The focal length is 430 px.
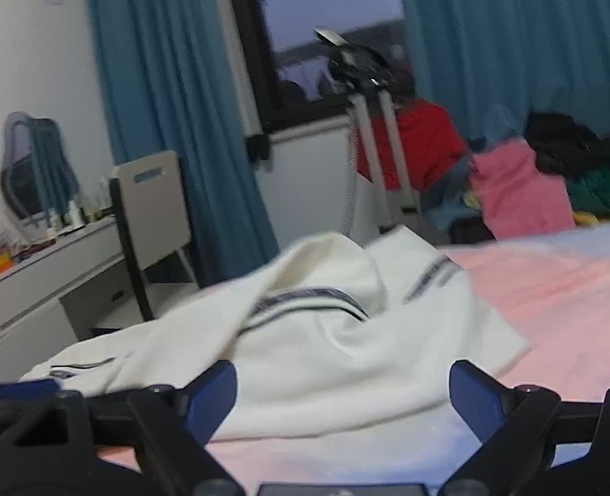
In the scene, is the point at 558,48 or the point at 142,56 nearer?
the point at 558,48

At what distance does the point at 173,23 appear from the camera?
185.0 cm

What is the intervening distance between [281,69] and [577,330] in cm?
195.1

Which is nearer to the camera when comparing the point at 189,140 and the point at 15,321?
the point at 15,321

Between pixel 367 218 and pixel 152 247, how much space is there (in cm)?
94.7

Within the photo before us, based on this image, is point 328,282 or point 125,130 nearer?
point 328,282

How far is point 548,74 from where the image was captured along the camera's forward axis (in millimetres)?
1394

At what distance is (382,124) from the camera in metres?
1.395

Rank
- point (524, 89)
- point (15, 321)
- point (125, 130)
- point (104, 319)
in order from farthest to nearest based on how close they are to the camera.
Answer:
point (125, 130) → point (104, 319) → point (524, 89) → point (15, 321)

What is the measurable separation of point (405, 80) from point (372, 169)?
66.7 centimetres

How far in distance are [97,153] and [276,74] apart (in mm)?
1059

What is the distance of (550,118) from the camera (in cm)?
137.3

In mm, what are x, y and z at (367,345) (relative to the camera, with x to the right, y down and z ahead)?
(58, 91, 393)

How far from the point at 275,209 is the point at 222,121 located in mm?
502

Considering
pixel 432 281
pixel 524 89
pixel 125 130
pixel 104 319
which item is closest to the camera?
pixel 432 281

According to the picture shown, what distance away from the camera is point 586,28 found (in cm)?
125.1

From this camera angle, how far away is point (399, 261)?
0.518 meters

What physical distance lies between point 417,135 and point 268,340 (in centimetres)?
111.4

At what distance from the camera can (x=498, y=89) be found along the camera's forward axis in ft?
4.853

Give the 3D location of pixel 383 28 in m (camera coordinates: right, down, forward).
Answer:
(0.333, -0.994, 1.739)

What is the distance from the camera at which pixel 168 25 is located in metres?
1.897

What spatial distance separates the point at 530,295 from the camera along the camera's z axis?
45.5 cm

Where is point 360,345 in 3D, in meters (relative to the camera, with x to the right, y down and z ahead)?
(0.051, 0.091, 0.395)
